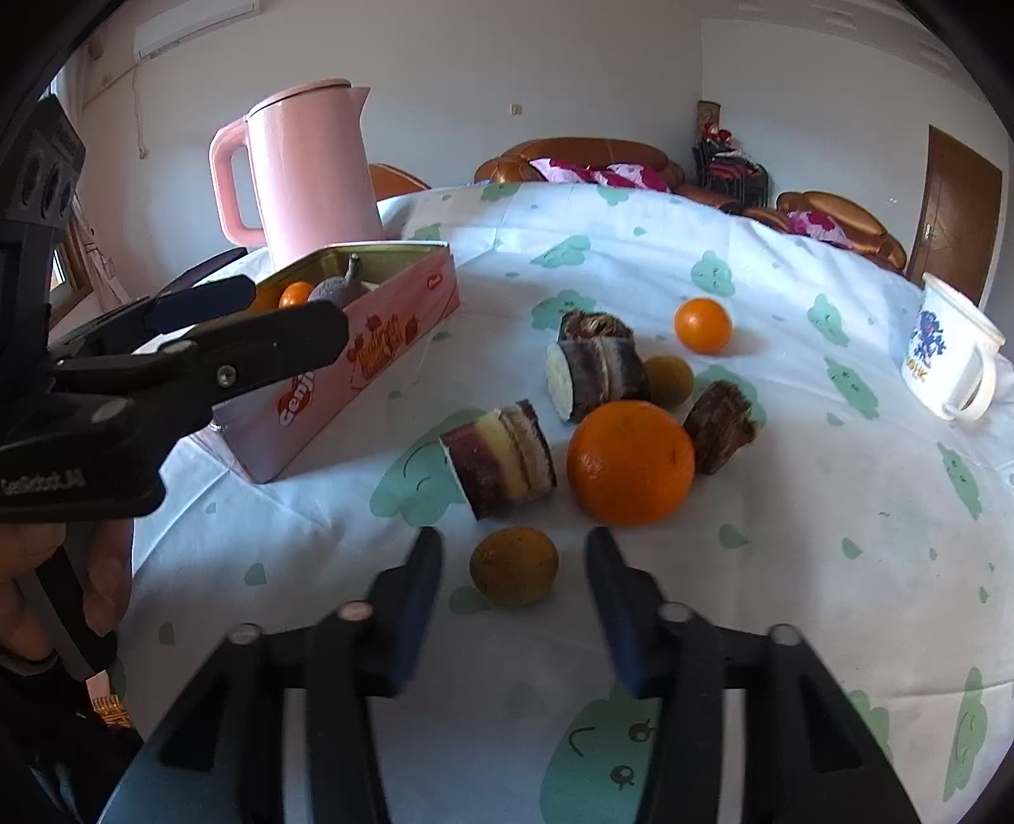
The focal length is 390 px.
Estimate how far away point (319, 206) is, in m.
0.313
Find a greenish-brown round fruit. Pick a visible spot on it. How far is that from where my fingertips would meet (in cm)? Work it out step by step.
Where the fingertips would meet: pixel (515, 543), depth ≈ 12.9 cm
Greenish-brown round fruit: pixel (515, 561), depth ≈ 10.9 cm
Forward = object depth - fingertip depth = 10.9 - 12.9 = -2.0 cm
Right of the fingertips ≈ 0.0 cm
Down from the fingertips ≈ 0.0 cm
Distance = √(forward² + right² + down²) = √((-2.0)² + 0.0² + 0.0²) = 2.0 cm
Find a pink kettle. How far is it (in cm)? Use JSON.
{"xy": [301, 135], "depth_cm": 25.3}
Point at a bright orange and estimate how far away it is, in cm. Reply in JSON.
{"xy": [702, 321], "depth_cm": 20.8}
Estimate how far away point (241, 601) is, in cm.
11.8
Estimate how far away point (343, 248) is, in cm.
29.7
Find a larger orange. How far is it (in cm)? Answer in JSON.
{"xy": [628, 456], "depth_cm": 12.4}
